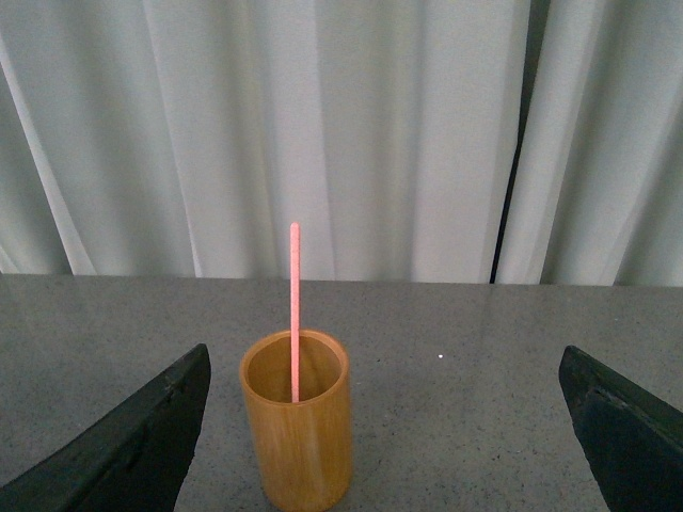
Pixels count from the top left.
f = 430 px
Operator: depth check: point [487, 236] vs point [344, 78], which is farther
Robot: point [487, 236]
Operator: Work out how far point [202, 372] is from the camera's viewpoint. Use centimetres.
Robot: 9.5
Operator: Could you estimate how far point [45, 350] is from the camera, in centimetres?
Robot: 52.9
